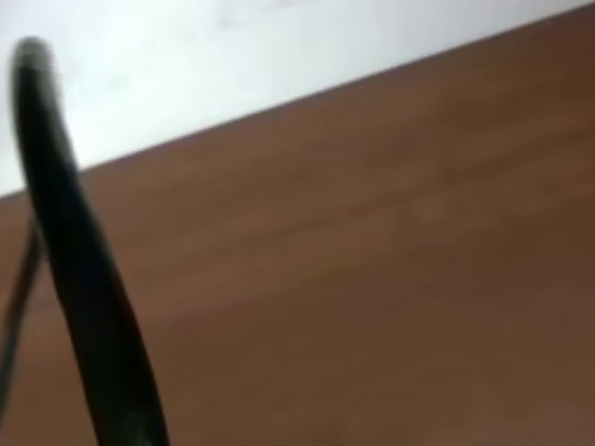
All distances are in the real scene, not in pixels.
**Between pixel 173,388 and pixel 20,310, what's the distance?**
approx. 147 mm

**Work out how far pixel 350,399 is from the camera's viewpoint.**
approx. 534 mm

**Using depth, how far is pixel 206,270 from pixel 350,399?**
approx. 145 mm

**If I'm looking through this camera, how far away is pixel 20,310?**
approx. 593 mm

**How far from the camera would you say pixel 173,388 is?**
approx. 554 mm

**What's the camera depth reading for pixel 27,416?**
approx. 561 mm

